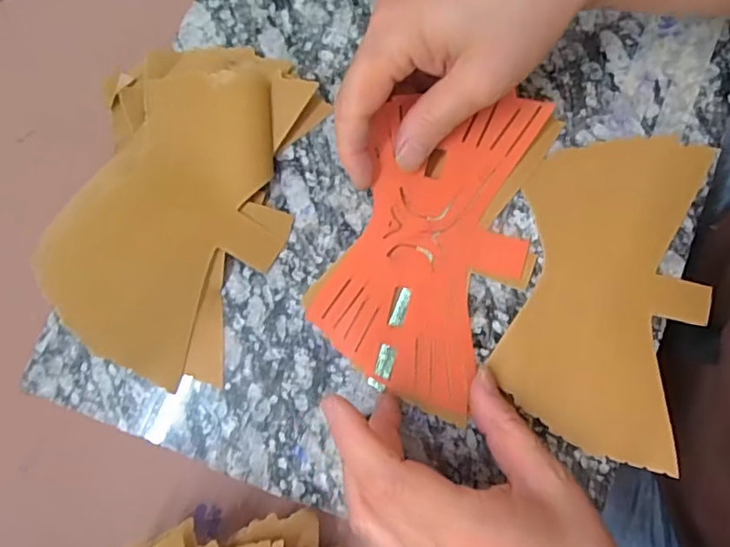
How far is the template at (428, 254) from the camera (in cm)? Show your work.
Opposite edges: (510, 95), (402, 397)
True size ≈ 16.4 cm
Apparent size = √((510 - 402)² + (397 - 95)²) = 321 px
Focal length ≈ 550 px
Depth = focal length · true size / apparent size = 550 · 16.4 / 321 = 28.1 cm
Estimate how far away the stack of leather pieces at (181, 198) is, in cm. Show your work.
Opposite edges: (253, 49), (117, 364)
True size ≈ 17.5 cm
Apparent size = √((253 - 117)² + (364 - 49)²) = 343 px
Depth = focal length · true size / apparent size = 550 · 17.5 / 343 = 28.1 cm
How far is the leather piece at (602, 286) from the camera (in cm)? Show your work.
Opposite edges: (654, 135), (593, 456)
True size ≈ 16.7 cm
Apparent size = √((654 - 593)² + (456 - 135)²) = 327 px
Depth = focal length · true size / apparent size = 550 · 16.7 / 327 = 28.1 cm
